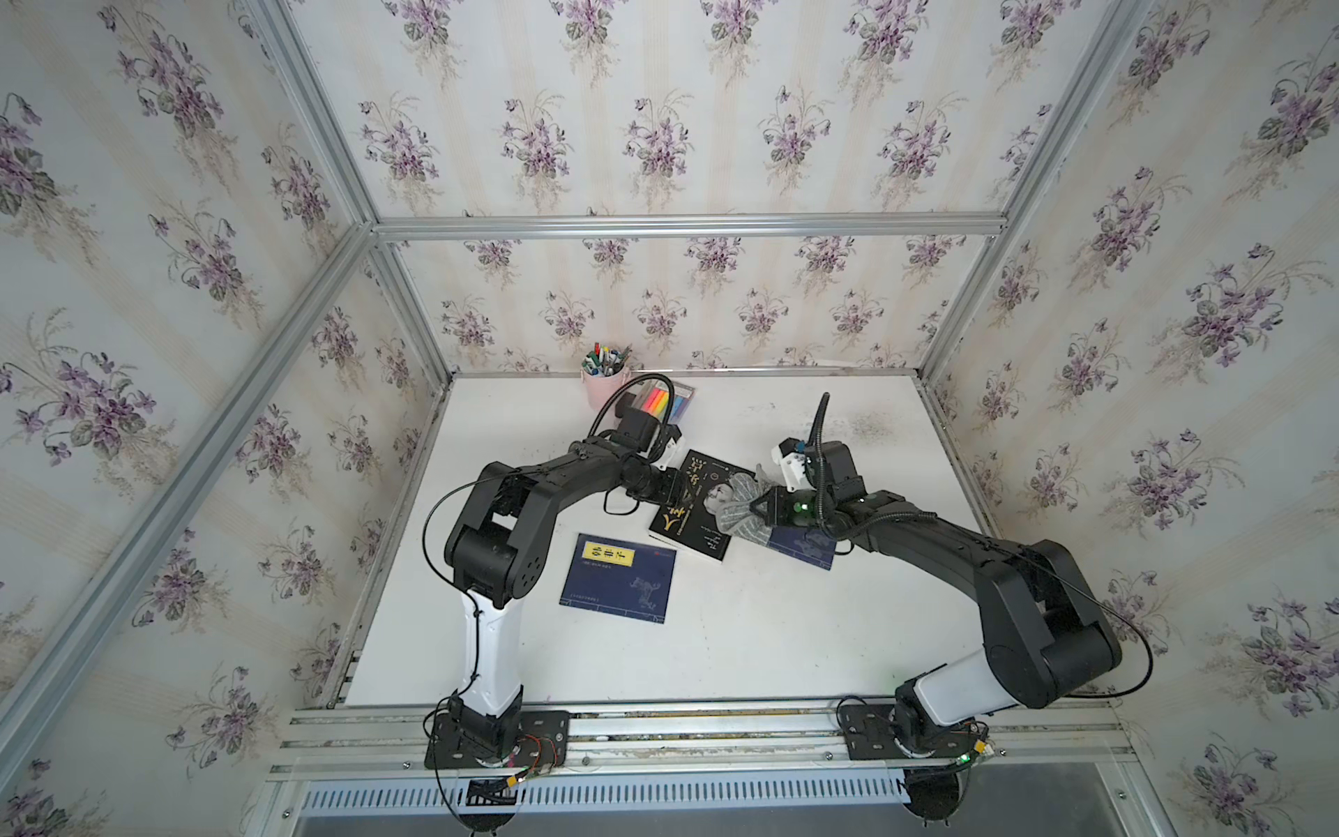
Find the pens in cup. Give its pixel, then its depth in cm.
(602, 362), 112.3 cm
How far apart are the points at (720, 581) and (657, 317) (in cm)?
60.6
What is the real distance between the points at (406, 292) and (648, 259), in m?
0.511
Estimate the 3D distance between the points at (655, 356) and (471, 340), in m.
0.437
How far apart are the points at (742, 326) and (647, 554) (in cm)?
58.5
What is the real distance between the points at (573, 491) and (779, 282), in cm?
71.9
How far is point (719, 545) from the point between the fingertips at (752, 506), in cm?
9.8
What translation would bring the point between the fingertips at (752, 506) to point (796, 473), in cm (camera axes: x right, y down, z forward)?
6.3, -6.5, -6.4
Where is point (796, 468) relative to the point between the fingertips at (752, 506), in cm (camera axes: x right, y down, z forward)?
6.2, -7.4, -6.2
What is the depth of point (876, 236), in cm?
103.4
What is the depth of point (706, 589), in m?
0.899
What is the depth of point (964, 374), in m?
1.164
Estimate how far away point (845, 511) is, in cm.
68.2
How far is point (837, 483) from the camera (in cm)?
72.1
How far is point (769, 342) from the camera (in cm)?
124.3
